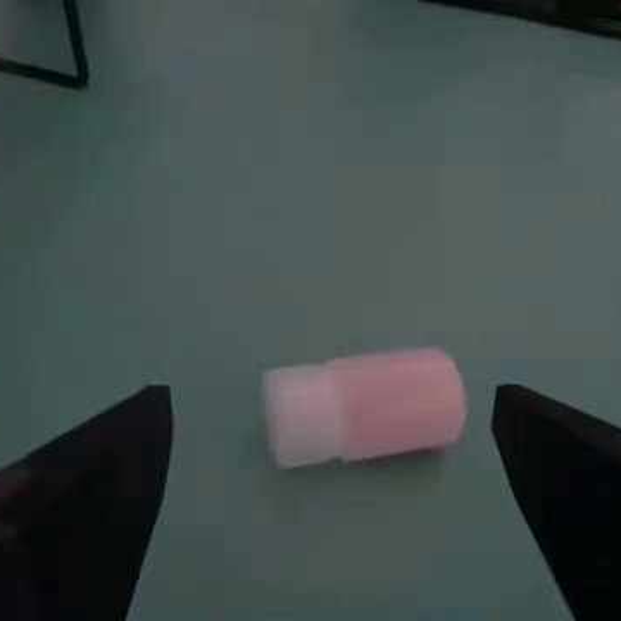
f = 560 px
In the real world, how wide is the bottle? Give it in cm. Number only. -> 3.3
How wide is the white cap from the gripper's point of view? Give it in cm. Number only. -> 2.4
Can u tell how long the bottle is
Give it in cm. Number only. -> 6.4
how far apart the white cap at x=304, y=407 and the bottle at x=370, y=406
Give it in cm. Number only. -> 2.1
